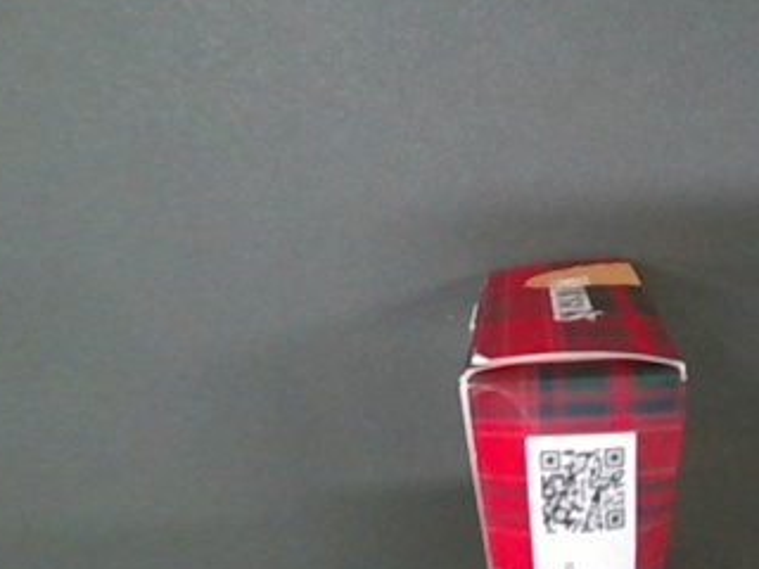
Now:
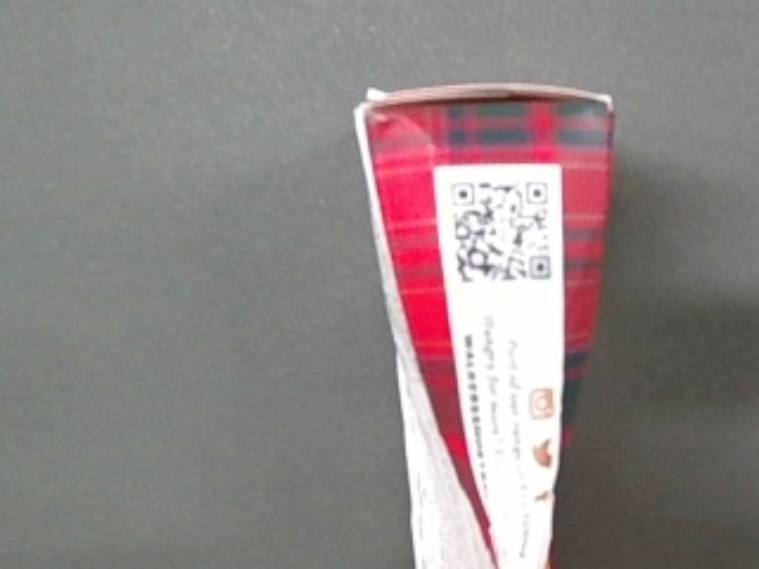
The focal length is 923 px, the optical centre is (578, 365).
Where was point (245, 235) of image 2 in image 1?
[340, 386]
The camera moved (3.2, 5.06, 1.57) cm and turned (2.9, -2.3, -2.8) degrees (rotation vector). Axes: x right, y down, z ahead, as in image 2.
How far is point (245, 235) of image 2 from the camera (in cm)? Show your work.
Match in image 1: (340, 386)
Lens distortion: small
Corrected for the turn = (340, 386) rotated by (-2.9, 2.3, 2.8) degrees = (377, 422)
Disparity in y = 422 - 235 = 187 px
Pixels from centre = 422 - 365 = 57 px
Depth = (focal length · move down - pixels from centre · move ahead) / disparity = (923 · 5.06 - 57 · 1.57) / 187 = (4670.38 - 89.49) / 187 = 4580.89 / 187 = 24.5 cm
